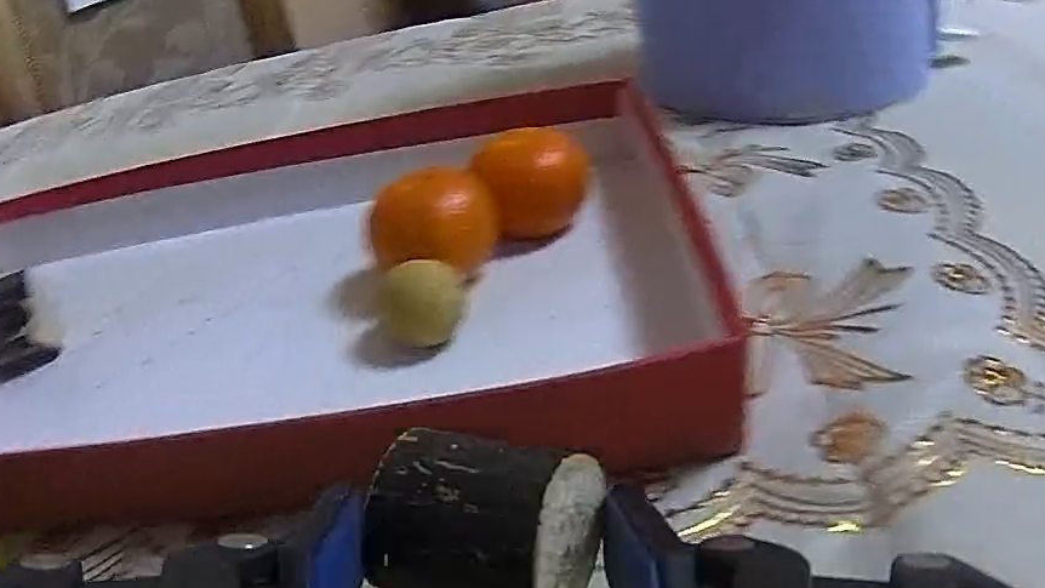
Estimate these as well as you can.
Is the small yellow-green fruit at 424,298 broader than 0.6 in?
=> Yes
Which is it in the photo: is the small yellow-green fruit at 424,298 up or down from the dark sugarcane chunk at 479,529?
=> up
Suppose the small yellow-green fruit at 424,298 doesn't move. Would the dark sugarcane chunk have to travel farther from the camera or closer to the camera to reach it?
=> farther
